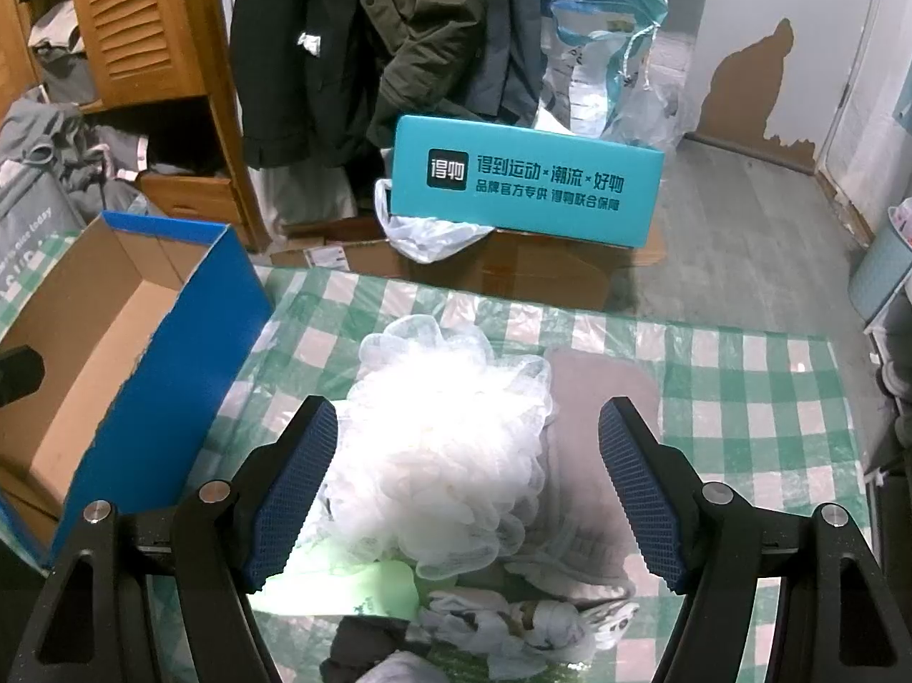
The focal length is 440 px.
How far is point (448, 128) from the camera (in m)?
0.514
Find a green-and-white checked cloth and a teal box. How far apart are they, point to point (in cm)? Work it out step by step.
Green-and-white checked cloth: at (757, 409), depth ≈ 34.0 cm
Teal box: at (454, 170), depth ≈ 53.9 cm
Difference across the image ≈ 39.0 cm
Depth difference = 53.9 − 34.0 = 19.9 cm
Total distance = √(difference across the image² + depth difference²) = √(39.0² + 19.9²) = 43.8 cm
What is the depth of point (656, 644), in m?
0.217
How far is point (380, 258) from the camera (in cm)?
79.4
